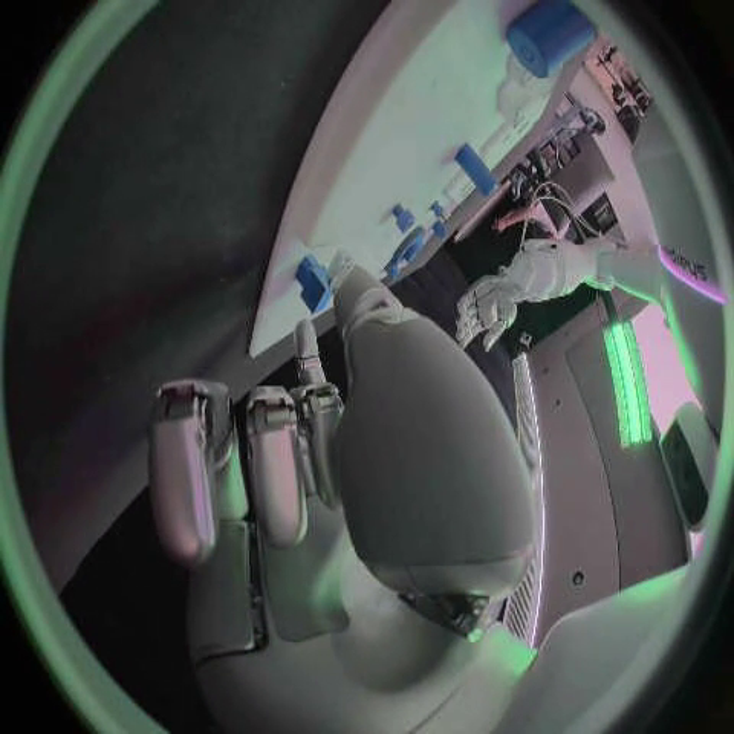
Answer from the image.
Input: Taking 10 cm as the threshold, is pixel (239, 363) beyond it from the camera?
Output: yep
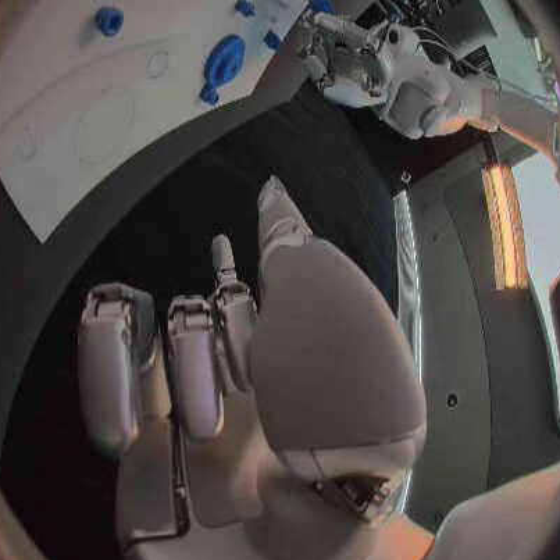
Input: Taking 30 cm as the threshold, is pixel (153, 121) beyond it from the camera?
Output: nope
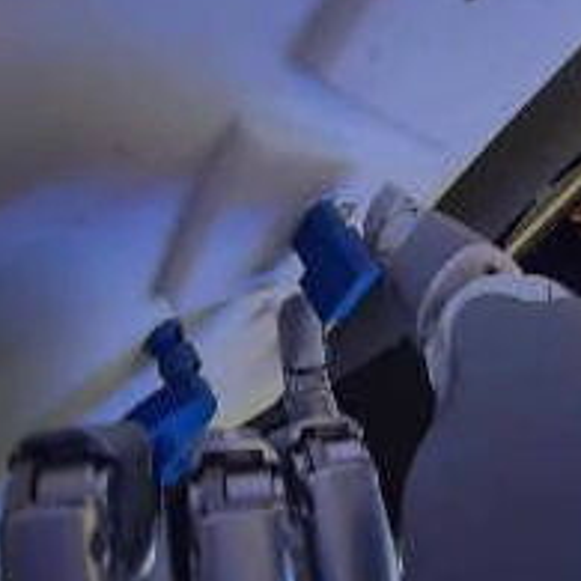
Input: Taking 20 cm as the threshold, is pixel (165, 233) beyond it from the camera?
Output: nope
